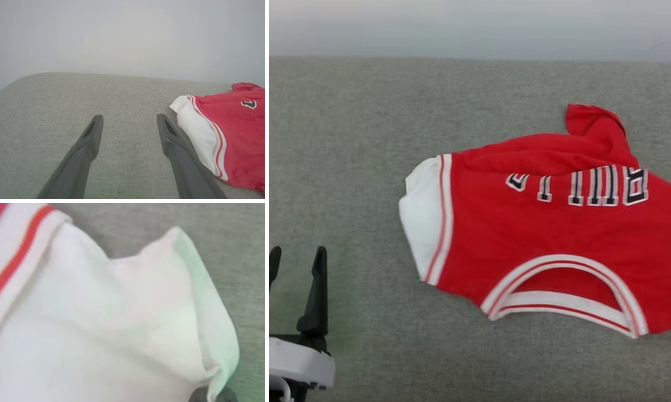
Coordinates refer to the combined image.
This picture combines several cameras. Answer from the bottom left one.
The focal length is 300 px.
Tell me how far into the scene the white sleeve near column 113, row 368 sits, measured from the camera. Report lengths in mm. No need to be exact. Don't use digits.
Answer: ninety-nine millimetres
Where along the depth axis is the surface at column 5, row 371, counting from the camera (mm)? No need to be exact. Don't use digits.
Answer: one hundred nine millimetres
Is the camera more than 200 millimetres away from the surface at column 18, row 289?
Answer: no
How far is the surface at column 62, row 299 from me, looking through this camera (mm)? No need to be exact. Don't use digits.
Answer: one hundred seven millimetres
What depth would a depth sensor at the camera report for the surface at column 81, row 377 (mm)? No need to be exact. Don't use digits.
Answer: one hundred two millimetres
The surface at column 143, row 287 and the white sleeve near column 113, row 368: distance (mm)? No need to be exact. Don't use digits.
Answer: twenty-eight millimetres
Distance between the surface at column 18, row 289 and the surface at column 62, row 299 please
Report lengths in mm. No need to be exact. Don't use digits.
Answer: fifteen millimetres
